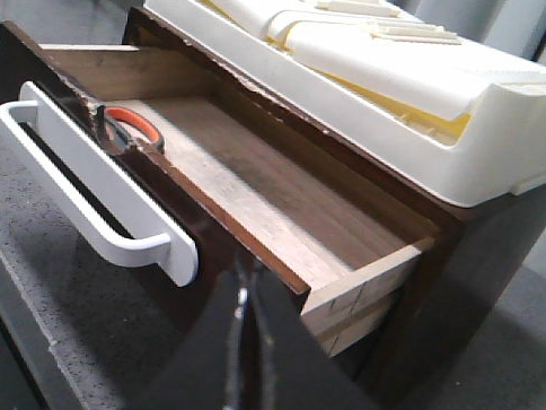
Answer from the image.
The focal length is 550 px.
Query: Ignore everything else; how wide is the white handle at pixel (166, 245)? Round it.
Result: 4 cm.
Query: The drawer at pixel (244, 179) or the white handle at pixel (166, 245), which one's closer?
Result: The white handle.
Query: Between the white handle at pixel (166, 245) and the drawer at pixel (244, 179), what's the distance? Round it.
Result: 17 cm.
